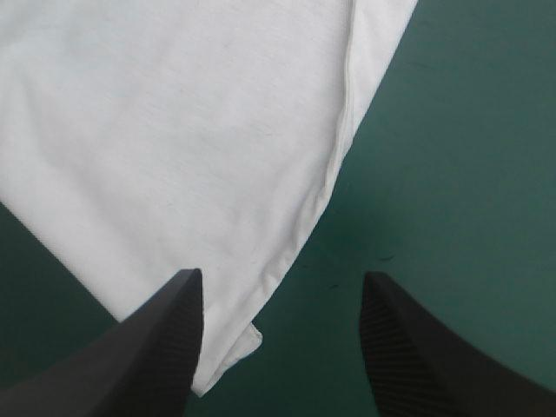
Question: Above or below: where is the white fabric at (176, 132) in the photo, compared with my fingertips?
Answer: above

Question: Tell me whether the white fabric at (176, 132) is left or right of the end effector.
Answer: left

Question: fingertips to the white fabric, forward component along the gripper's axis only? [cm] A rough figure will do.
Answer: 13 cm

